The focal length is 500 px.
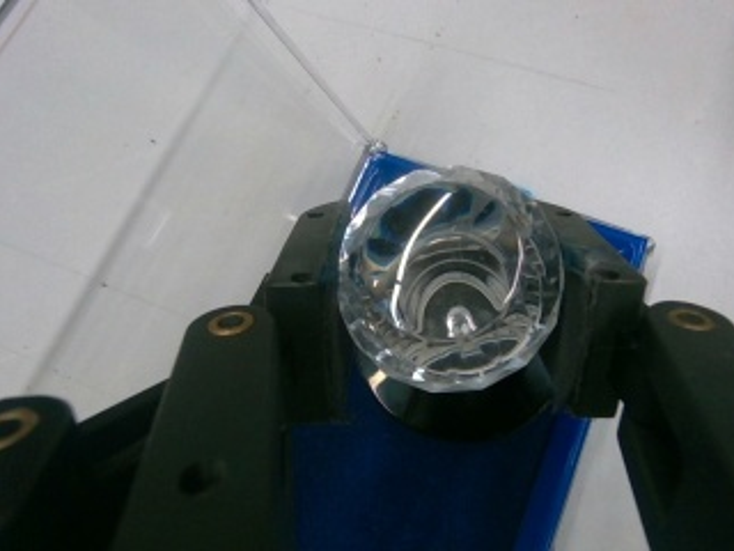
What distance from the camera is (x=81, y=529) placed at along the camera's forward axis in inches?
2.48

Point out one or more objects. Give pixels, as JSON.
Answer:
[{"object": "clear faceted lens", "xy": [450, 281]}]

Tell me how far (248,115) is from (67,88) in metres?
0.075

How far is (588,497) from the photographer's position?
127 millimetres

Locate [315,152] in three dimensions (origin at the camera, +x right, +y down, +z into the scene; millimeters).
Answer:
(-17, -42, 172)

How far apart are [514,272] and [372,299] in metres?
0.026

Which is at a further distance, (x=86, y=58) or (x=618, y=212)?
(x=86, y=58)

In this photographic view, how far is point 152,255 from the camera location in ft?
0.562

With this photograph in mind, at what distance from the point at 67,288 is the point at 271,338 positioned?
0.424 ft

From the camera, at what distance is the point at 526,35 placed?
0.560ft

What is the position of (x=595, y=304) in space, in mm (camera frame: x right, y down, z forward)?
(36, 5, 76)

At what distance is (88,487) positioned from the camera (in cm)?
6.6

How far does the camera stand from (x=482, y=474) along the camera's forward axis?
0.121 meters

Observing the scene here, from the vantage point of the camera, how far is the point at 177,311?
6.47 inches

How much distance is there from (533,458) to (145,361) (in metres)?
0.119

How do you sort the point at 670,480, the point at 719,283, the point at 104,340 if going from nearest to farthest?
the point at 670,480
the point at 719,283
the point at 104,340

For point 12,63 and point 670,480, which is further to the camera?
point 12,63

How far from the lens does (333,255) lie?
0.091 metres
